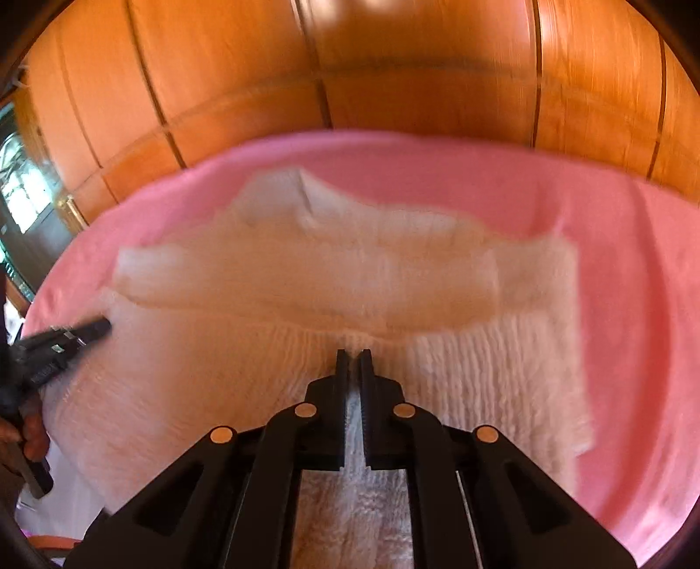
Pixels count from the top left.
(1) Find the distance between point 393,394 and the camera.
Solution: 0.10m
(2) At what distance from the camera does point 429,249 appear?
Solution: 0.20m
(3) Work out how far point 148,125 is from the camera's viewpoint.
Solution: 0.42m
